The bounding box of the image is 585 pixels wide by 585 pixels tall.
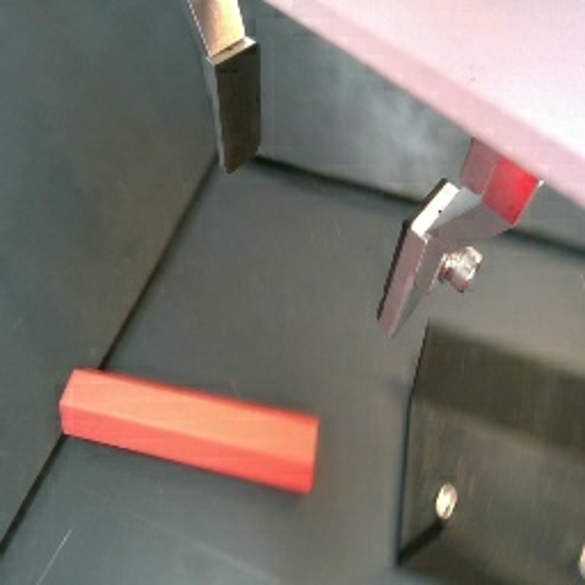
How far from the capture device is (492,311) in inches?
10.92

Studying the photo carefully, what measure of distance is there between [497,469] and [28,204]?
0.316 metres

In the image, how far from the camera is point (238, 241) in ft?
1.009

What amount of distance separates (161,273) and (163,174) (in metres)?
0.064

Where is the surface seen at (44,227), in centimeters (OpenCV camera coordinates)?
(-15.6, -3.3, 22.9)

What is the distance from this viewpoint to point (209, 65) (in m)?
0.148

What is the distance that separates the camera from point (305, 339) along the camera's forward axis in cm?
26.4

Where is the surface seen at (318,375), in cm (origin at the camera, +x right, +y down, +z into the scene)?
(2.3, 4.2, 25.0)

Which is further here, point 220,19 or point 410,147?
point 410,147

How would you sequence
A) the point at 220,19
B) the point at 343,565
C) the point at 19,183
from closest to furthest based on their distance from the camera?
the point at 220,19, the point at 343,565, the point at 19,183

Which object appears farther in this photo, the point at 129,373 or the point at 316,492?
the point at 129,373

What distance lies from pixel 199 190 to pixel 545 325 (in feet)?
0.987

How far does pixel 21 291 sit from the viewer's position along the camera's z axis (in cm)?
21.6

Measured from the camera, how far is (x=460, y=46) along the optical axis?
64 millimetres

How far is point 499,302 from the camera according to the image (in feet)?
0.923

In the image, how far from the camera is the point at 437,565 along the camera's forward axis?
0.169 m

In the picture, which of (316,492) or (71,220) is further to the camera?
(71,220)

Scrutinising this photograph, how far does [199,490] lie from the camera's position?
0.215 m

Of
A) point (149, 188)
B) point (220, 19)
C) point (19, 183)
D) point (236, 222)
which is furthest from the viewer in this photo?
point (236, 222)

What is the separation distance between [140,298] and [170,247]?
0.043 m

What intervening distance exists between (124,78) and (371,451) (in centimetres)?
28.1

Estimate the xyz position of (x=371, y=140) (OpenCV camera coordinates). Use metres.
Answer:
(0.078, -0.105, 0.325)

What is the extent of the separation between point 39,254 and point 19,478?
10.1cm
